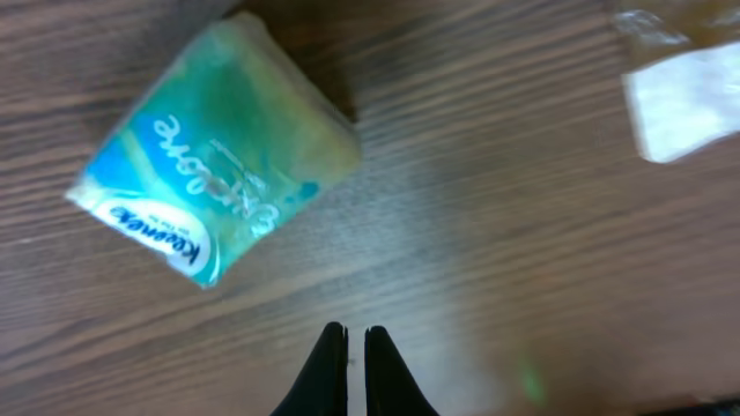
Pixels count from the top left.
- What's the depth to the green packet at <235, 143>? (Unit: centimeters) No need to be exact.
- Roughly 10 cm
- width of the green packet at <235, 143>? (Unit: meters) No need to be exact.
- Roughly 0.06 m
